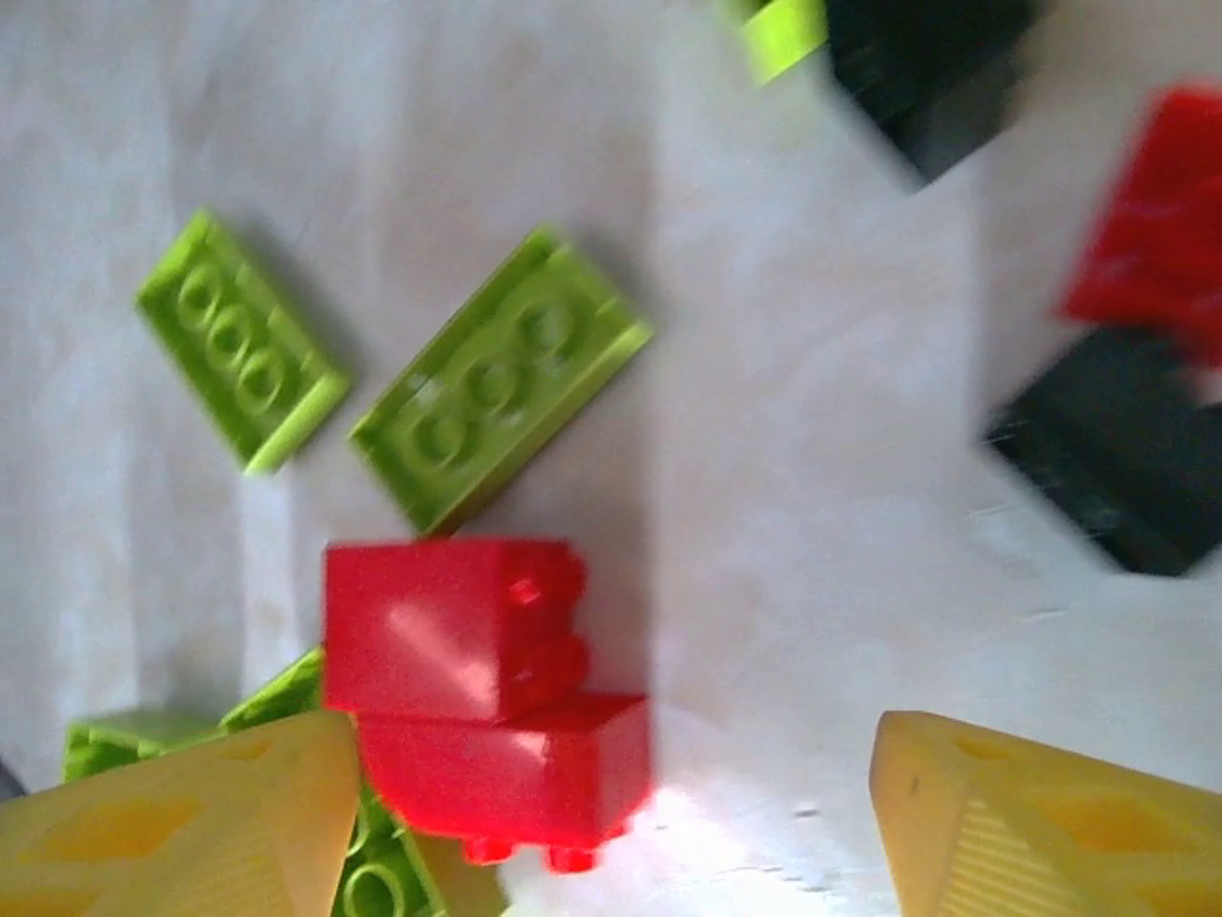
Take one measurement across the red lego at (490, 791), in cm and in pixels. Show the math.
Real size ≈ 4.8 cm
Edges: (385, 801), (649, 776)
Size in the image = √((649 − 385)² + (801 − 776)²) = 265 px
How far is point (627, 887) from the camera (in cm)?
14.8
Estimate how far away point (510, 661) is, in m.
0.130
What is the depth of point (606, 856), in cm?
15.0
